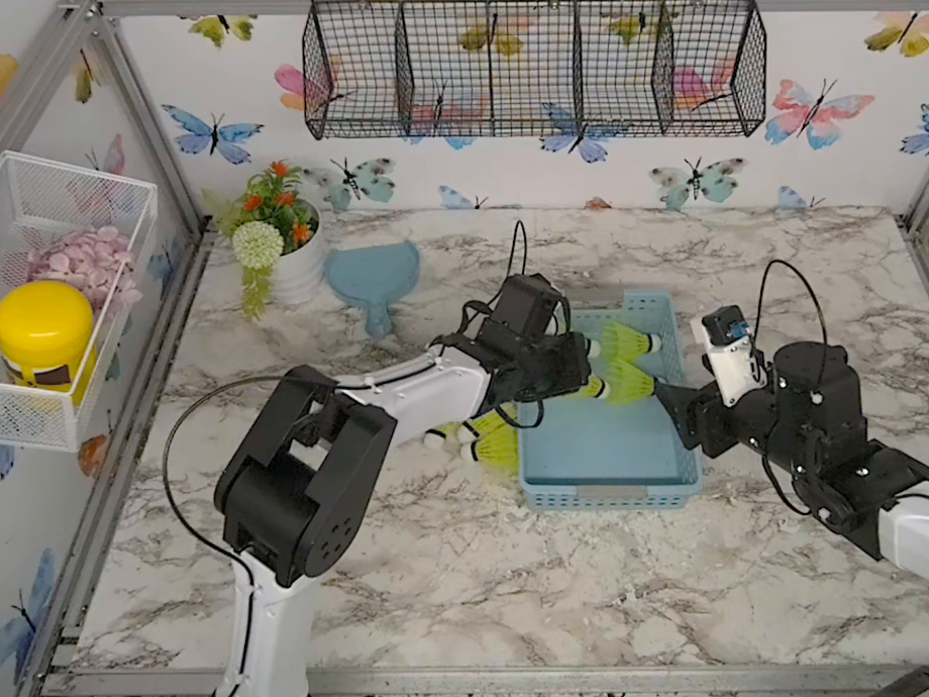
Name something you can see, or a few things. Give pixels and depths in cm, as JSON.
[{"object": "white pot with artificial plant", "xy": [273, 230], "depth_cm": 101.5}, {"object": "pink flower bundle", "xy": [101, 261], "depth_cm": 70.5}, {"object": "yellow lidded jar", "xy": [42, 330], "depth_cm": 64.1}]
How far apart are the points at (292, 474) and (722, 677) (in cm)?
54.8
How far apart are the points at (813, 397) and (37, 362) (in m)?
0.65
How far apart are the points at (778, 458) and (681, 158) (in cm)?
61.2
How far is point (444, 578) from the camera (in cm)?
87.5
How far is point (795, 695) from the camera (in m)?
0.82
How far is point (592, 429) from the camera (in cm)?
98.6
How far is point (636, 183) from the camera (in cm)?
123.0
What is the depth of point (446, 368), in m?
0.69
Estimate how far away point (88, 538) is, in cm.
95.3
